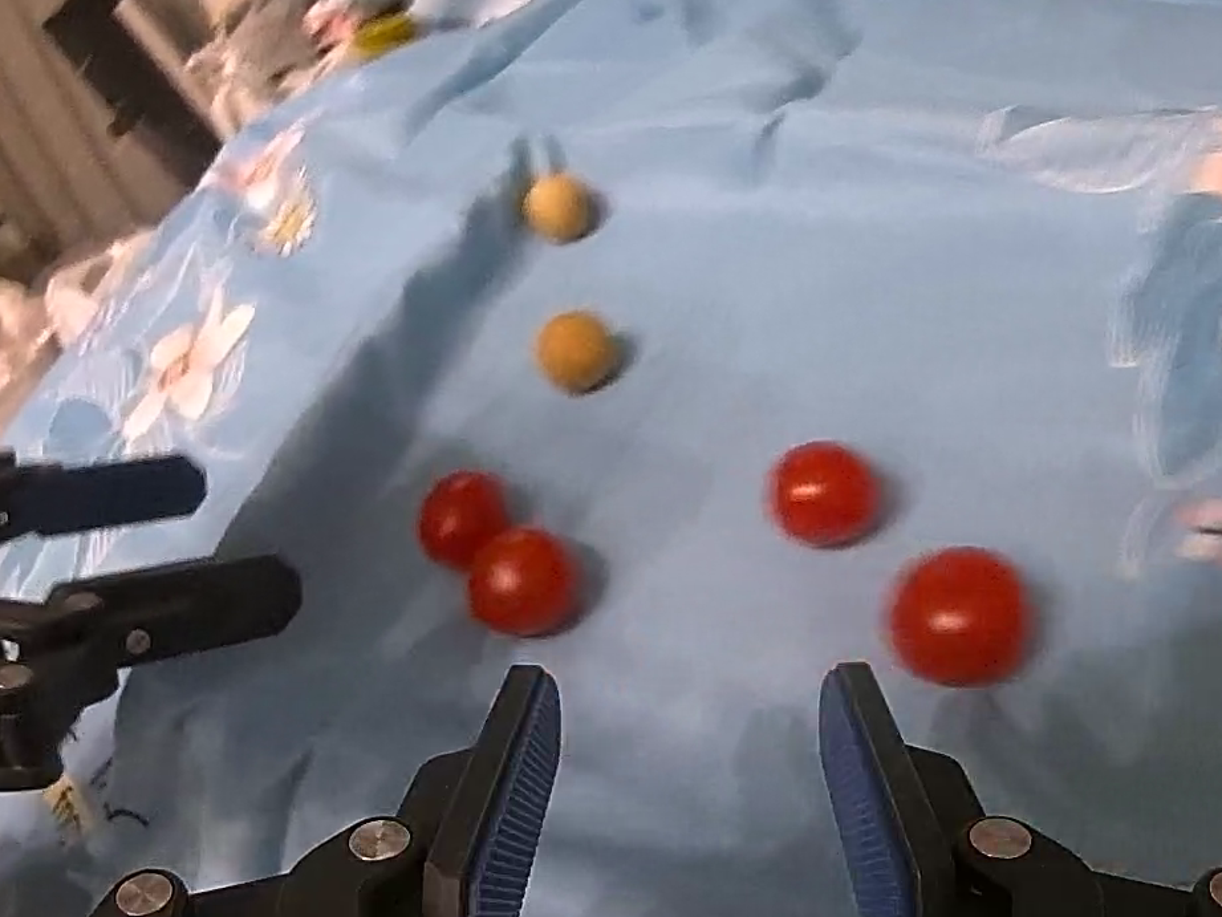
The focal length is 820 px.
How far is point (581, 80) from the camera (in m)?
0.428
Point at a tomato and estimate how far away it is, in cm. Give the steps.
Pixel: (958, 616)
Edges: (963, 548), (963, 688)
Size in the image = 688 - 548 = 140 px
Actual size: about 3.0 cm
Distance from the camera = focal length * actual size / size in the image = 820 * 3.0 / 140 = 17.6 cm
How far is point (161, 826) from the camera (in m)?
0.163
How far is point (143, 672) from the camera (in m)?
0.188
